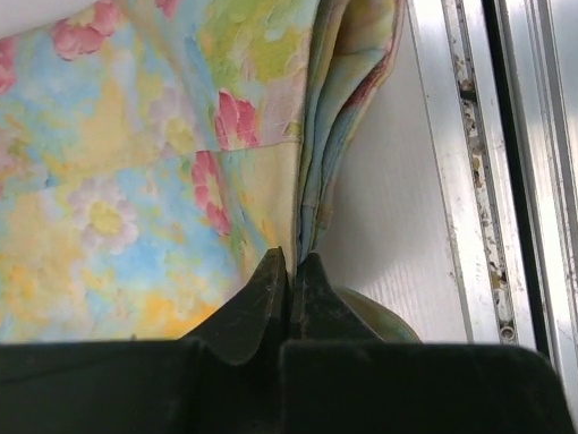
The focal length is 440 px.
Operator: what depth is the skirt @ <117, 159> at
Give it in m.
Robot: 0.265 m.
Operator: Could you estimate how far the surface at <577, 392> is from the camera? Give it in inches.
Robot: 9.4 in.
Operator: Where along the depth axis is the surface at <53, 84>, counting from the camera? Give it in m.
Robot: 0.259 m.
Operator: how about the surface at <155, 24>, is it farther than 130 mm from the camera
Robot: Yes.
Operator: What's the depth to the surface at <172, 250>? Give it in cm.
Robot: 26.7 cm.
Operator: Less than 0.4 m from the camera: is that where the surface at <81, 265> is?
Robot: Yes.
